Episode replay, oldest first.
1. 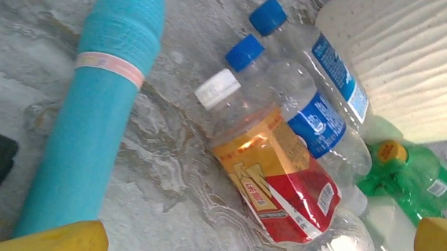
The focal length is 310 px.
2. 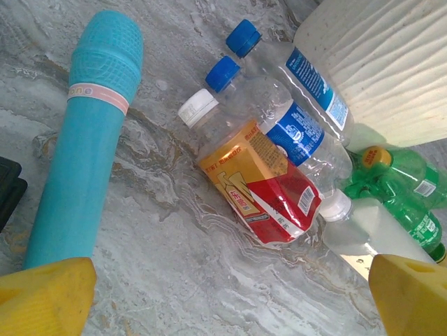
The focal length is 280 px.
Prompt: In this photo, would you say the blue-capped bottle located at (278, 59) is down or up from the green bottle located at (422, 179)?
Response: up

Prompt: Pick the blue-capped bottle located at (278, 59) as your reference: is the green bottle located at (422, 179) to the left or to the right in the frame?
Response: right

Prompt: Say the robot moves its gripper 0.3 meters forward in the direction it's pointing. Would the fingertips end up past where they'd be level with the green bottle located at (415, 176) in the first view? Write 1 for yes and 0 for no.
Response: 1

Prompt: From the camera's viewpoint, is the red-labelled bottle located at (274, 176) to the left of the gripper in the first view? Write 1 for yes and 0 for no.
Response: 0

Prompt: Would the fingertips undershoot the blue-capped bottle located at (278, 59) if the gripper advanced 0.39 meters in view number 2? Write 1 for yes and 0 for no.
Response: 0

